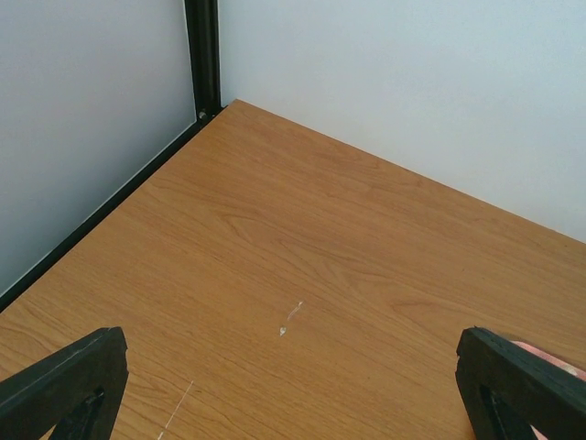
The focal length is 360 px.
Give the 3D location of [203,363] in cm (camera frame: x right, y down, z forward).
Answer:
(-7.3, 12.1, 30.5)

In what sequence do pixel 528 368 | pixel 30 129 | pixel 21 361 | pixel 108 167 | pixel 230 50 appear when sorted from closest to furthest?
pixel 528 368, pixel 21 361, pixel 30 129, pixel 108 167, pixel 230 50

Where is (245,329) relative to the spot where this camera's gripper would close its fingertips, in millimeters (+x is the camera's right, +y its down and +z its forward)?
(-41, 64, 233)

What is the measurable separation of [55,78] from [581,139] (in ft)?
1.749

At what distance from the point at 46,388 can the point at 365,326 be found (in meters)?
0.311

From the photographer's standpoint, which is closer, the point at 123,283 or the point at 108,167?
the point at 123,283

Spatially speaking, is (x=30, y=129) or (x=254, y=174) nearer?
(x=30, y=129)

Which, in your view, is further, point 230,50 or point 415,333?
point 230,50

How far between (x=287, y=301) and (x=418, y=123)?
0.894ft

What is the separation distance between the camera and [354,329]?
0.341 metres

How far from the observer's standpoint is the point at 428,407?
0.306 meters

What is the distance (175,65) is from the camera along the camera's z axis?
1.566 ft

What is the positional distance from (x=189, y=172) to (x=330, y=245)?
0.191 meters

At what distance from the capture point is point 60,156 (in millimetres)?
376

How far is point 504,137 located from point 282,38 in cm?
29.0

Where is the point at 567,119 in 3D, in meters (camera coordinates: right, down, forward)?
(0.287, -0.106, 0.366)

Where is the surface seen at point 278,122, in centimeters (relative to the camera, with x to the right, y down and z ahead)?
(-1.6, -14.4, 51.9)

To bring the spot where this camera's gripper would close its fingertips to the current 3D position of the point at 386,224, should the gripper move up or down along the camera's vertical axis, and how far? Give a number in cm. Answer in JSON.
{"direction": "up", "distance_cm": 3.2}

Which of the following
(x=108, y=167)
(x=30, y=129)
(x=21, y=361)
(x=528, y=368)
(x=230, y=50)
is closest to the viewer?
(x=528, y=368)

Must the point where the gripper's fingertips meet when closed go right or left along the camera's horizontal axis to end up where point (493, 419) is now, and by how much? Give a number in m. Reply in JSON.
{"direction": "right", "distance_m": 0.045}

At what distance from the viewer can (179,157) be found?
45.2cm

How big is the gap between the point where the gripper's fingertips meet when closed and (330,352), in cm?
24.7

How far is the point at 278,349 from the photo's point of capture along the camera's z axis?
0.320 m

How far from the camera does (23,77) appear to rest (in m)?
0.309

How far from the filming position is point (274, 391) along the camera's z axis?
0.298 m

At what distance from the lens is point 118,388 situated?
91mm

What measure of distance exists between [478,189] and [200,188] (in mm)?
355
